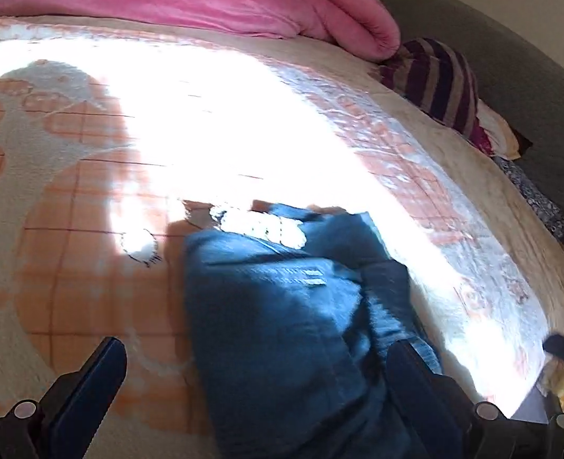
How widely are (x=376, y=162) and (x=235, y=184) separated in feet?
0.814

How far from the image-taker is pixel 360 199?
364mm

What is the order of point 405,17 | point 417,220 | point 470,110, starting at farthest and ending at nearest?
point 405,17
point 470,110
point 417,220

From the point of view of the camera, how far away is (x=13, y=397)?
106 mm

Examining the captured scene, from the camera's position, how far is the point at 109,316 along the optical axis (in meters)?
0.164

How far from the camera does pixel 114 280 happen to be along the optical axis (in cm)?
18.1

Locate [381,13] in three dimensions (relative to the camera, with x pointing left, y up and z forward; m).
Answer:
(-0.403, 0.846, 1.023)

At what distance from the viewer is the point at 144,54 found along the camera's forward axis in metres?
0.426

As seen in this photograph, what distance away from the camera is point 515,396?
0.836 ft

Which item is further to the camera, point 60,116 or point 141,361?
point 60,116

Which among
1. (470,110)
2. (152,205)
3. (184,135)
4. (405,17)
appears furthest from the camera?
(405,17)

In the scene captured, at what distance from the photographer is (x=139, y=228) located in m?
0.217

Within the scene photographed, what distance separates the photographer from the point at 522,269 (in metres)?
0.471

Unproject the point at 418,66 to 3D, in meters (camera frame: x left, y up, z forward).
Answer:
(-0.486, 0.577, 0.965)

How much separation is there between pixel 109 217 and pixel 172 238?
0.050 m

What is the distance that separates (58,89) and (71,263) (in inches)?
9.84

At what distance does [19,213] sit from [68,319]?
0.095 meters

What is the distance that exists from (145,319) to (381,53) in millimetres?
1336

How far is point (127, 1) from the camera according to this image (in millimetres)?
519

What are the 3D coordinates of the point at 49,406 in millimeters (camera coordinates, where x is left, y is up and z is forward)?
(60, -45, 59)

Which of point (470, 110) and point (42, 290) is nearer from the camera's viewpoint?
point (42, 290)

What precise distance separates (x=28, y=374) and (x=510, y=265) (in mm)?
613

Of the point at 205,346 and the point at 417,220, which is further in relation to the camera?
the point at 417,220
